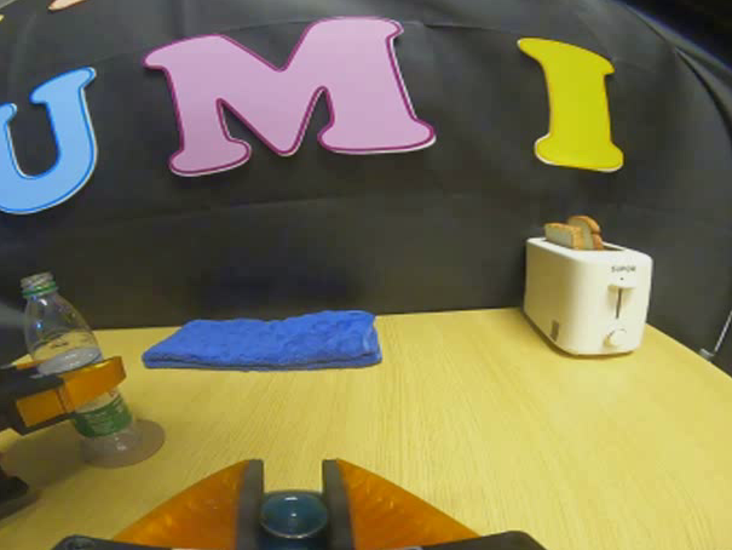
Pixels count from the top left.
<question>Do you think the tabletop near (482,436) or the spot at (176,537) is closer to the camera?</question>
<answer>The spot at (176,537).</answer>
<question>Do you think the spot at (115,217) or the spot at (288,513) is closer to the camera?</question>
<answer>The spot at (288,513).</answer>
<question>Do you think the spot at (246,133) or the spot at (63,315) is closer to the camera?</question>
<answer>The spot at (63,315).</answer>
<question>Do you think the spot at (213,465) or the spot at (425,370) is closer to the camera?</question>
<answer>The spot at (213,465).</answer>
